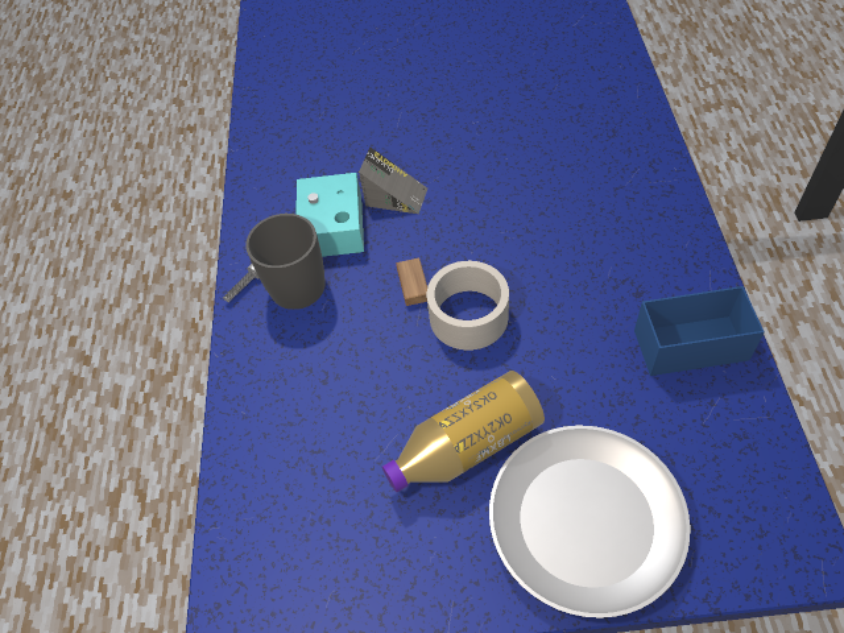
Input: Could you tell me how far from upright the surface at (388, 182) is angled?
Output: 50 deg
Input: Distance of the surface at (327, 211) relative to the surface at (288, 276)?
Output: 0.131 meters
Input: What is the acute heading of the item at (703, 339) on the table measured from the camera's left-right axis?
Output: 8 deg
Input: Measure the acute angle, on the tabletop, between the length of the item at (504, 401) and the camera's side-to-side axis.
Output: 31 deg
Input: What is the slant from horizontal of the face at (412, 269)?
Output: 0 deg
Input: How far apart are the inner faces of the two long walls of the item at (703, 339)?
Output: 0.057 meters
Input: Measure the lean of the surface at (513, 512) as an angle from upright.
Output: 66 deg
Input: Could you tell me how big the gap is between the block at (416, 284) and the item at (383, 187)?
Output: 0.086 meters
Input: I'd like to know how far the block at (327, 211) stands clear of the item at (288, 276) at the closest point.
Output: 0.006 meters
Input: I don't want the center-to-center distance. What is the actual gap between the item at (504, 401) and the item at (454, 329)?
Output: 0.062 meters
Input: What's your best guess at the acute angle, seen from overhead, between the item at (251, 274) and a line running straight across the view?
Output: 54 deg
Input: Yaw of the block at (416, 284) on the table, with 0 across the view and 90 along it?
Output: 78 deg
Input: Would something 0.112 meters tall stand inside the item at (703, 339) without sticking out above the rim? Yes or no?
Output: no
